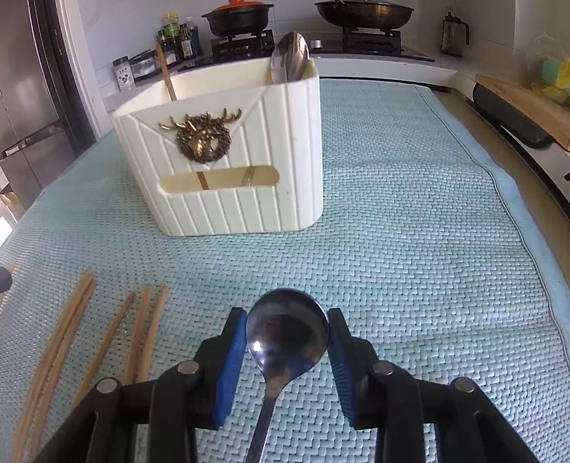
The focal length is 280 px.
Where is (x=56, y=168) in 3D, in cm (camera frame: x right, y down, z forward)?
(-94.8, -27.3, 84.1)

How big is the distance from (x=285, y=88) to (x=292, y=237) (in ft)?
0.408

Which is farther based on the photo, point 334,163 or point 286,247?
point 334,163

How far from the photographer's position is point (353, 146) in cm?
34.3

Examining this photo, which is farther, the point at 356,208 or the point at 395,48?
the point at 395,48

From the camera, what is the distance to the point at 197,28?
0.953 meters

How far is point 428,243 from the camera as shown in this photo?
0.214m

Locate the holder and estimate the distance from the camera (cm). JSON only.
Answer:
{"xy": [226, 173], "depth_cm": 19.8}

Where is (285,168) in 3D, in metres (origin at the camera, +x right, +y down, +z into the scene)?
(0.000, -0.045, 0.192)

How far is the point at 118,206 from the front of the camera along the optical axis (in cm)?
30.7

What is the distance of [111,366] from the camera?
0.506 feet

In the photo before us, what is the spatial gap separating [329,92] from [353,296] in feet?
1.549

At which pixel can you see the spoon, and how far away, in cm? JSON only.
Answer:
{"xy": [287, 338], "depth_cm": 10.1}

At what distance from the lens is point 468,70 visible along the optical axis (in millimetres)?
547

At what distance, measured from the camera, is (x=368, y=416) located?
62 millimetres

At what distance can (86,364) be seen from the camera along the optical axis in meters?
0.156

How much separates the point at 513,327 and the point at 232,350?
201 mm

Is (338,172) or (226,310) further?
(338,172)

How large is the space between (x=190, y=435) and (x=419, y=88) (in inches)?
27.72
